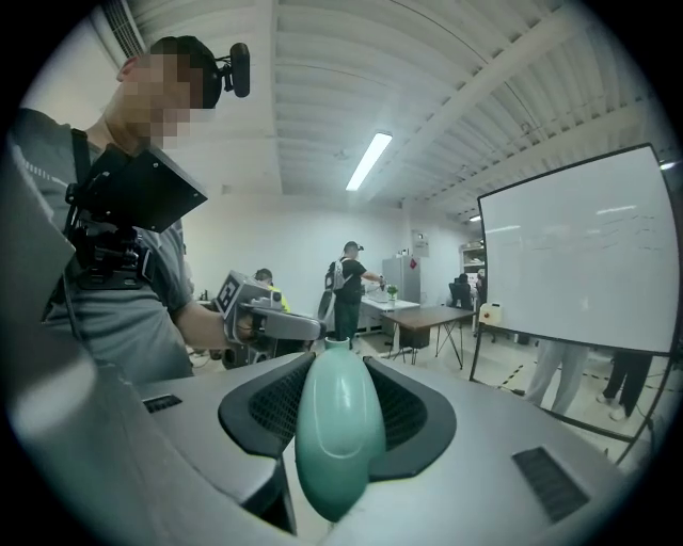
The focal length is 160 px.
the spot at (449, 318) camera distance (m):
1.62
the spot at (237, 206) depth from viewpoint (m):
3.04
the spot at (253, 191) z distance from camera (m):
3.14
the spot at (215, 280) distance to camera (m):
2.88
estimated depth of the spot at (459, 155) (m):
2.07
Euclidean distance the spot at (253, 191) to the spot at (413, 262) (m):
3.88
camera-to-spot at (401, 330) distance (m):
2.66
the spot at (413, 262) distance from viewpoint (m):
3.34
